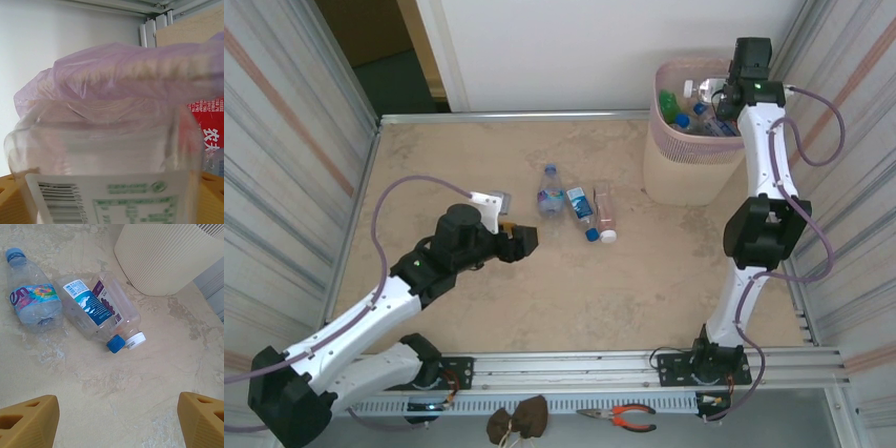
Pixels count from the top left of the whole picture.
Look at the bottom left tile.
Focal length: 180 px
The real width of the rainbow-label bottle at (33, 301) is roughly 7.0 cm.
